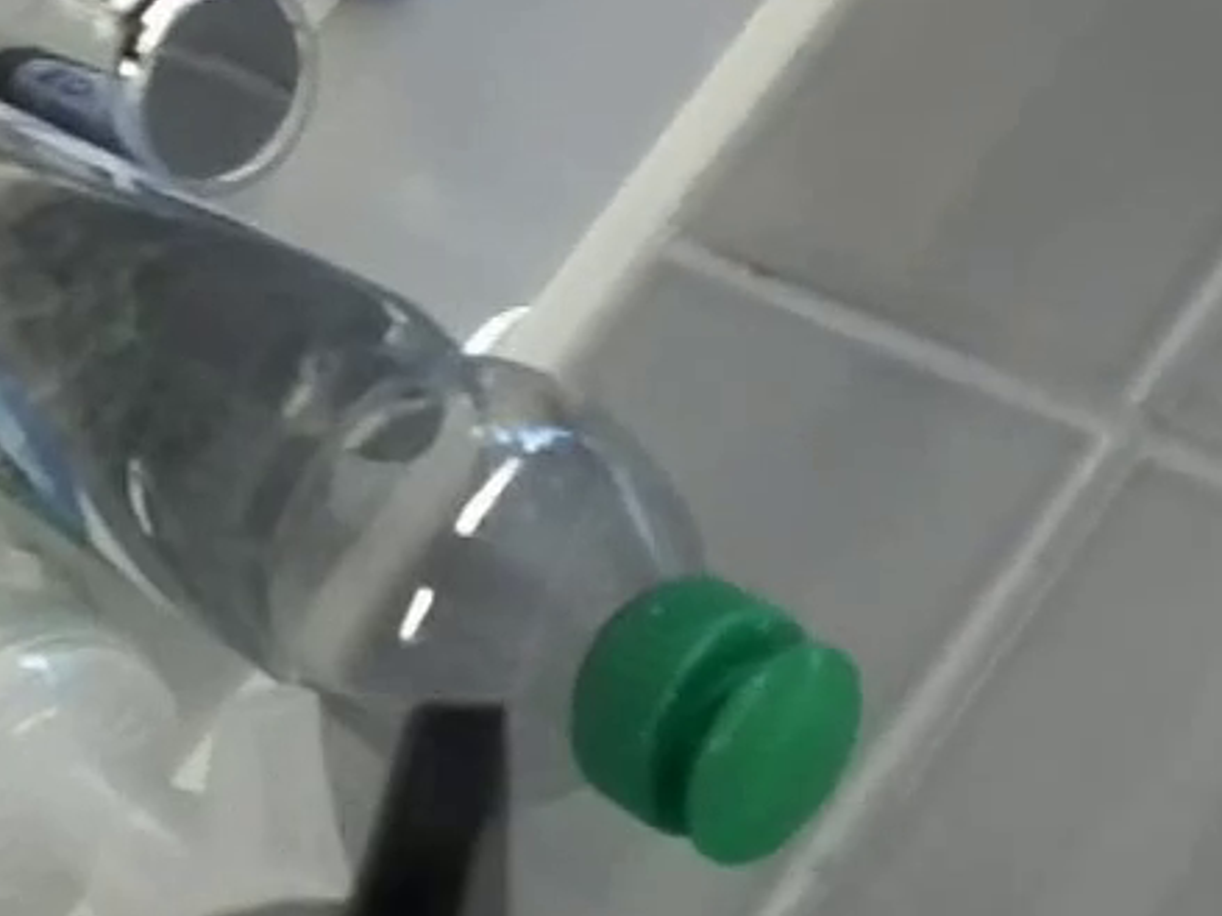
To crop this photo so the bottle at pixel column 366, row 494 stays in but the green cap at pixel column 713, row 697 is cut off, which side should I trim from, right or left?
Right
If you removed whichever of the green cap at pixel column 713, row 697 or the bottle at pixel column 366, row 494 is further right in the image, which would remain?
The bottle
